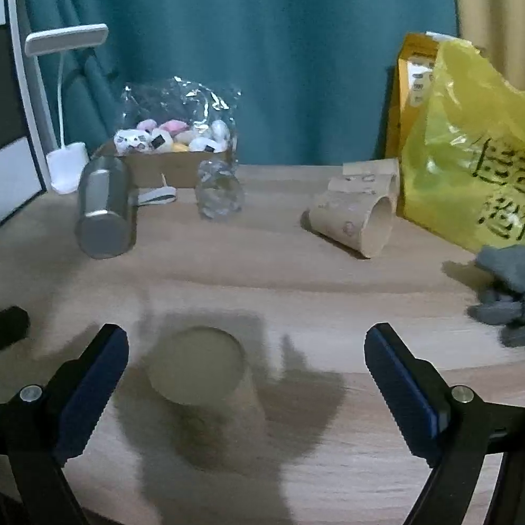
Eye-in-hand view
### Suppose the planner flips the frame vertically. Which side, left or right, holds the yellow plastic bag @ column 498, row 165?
right

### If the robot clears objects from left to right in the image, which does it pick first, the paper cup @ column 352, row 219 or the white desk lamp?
the white desk lamp

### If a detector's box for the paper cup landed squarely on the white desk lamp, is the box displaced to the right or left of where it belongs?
left

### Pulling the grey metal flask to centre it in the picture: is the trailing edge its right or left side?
left

